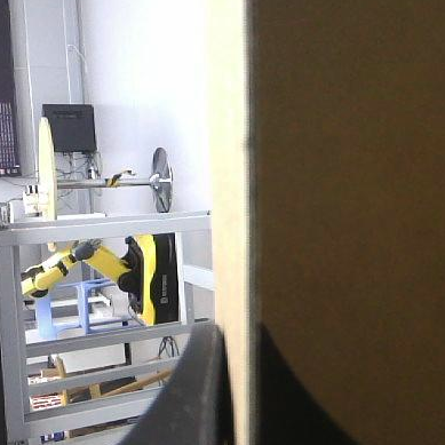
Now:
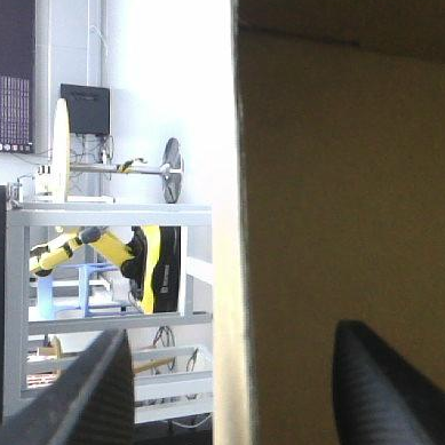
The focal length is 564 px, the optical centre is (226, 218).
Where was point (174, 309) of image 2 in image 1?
[175, 318]
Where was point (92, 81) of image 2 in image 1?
[74, 99]
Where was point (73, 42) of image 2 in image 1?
[52, 61]
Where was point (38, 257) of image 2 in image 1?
[32, 278]
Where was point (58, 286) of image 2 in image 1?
[58, 306]
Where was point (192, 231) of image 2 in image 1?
[187, 237]
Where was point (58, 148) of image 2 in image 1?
[44, 167]
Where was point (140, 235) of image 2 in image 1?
[134, 247]
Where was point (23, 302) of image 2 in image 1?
[18, 324]
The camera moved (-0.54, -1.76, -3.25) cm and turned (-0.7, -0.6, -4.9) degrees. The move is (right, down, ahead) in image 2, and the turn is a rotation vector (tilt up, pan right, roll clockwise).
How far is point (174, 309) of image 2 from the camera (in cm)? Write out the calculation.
In image 1: (175, 318)
Lens distortion: small
With the camera's turn undone = (175, 318) rotated by (0.7, 0.6, 4.9) degrees = (173, 306)
Parallax in y = 306 − 309 = -3 px, too small to triangulate
Depth ≈ 343.8 cm
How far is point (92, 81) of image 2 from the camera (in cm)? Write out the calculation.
In image 1: (74, 99)
Lens distortion: small
With the camera's turn undone = (74, 99) rotated by (0.7, 0.6, 4.9) degrees = (91, 80)
Parallax in x = 91 − 92 = -1 px, too small to triangulate
Depth ≈ 539.1 cm
